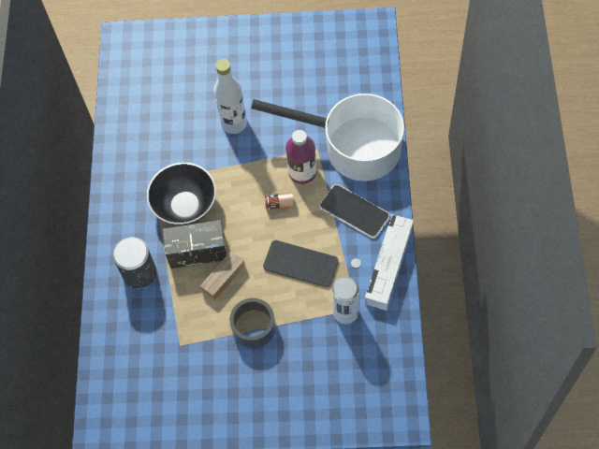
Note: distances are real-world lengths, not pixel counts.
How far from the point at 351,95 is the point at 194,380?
70.7 cm

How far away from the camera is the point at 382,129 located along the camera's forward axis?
7.803 ft

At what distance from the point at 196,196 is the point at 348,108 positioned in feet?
1.292

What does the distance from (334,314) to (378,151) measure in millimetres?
412

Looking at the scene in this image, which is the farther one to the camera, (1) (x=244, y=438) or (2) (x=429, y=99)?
(2) (x=429, y=99)

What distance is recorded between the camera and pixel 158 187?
2.309 m

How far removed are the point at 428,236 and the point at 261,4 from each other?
37.86 inches

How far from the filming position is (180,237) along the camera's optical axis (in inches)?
86.84

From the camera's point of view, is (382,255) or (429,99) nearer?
(382,255)

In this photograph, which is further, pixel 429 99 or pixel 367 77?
pixel 429 99

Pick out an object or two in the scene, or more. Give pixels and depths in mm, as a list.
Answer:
- bottle (300, 158): 2231 mm

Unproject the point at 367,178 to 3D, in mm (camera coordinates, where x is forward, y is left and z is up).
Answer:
(2315, -150, 102)

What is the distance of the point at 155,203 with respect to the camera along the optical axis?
2295mm

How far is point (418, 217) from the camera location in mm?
2993

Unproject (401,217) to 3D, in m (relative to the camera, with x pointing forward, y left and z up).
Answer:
(2.241, -0.219, 0.015)

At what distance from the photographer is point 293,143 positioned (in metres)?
2.220

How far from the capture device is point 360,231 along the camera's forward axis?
89.20 inches

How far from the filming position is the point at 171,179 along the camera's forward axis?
232.3cm
